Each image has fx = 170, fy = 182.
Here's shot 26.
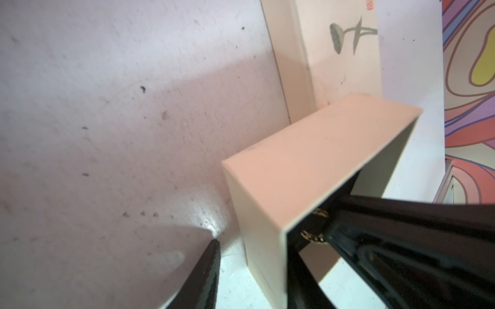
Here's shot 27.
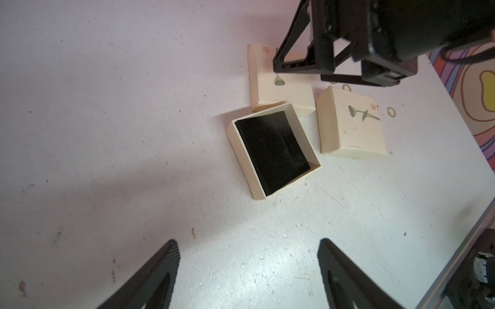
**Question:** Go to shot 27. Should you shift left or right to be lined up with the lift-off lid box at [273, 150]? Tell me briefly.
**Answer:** Right, I think.

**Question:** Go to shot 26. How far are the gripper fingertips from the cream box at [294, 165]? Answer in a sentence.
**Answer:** It measures 5.7 centimetres.

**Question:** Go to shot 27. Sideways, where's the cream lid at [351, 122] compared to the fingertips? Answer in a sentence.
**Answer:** It comes to 14.1 centimetres right.

